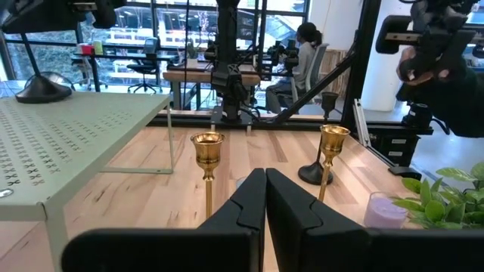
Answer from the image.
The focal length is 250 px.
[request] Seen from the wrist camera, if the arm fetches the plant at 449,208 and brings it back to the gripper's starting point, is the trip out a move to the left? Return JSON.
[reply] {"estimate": "no"}
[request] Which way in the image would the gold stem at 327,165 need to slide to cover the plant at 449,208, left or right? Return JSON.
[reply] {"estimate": "right"}
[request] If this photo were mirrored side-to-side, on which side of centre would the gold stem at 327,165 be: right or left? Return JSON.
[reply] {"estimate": "left"}
